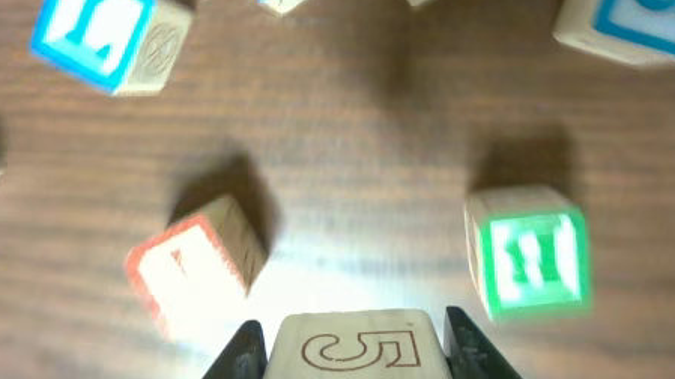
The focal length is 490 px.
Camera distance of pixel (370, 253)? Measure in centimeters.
17.8 cm

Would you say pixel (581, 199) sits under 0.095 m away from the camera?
no

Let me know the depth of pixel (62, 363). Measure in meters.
0.200 m

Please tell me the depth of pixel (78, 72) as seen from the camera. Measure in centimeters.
14.4 cm

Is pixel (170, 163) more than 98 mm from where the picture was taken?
yes

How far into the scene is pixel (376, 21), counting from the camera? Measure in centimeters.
16.2 cm

